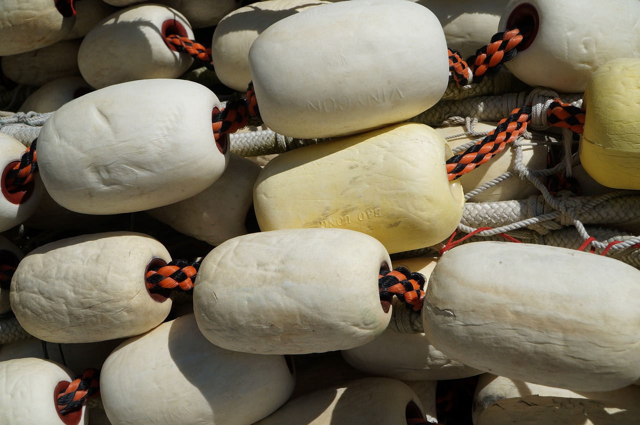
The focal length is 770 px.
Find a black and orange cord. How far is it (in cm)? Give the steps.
Position in the image: (402, 287)
Endpoints: (377, 276), (424, 295)
Size in the image = √((424 − 377)² + (295 − 276)²) = 51 px
Physical size ≈ 3.2 cm
Depth = focal length × physical size / size in the image = 770 × 3.2 / 51 = 48.3 cm
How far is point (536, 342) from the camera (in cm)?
44.3
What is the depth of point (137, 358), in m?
0.522
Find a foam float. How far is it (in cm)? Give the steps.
Position in the image: (365, 188)
Endpoints: (255, 188), (461, 186)
Size in the image = √((461 − 255)² + (188 − 186)²) = 206 px
Physical size ≈ 13.7 cm
Depth = focal length × physical size / size in the image = 770 × 13.7 / 206 = 51.2 cm
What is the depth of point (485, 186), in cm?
56.9
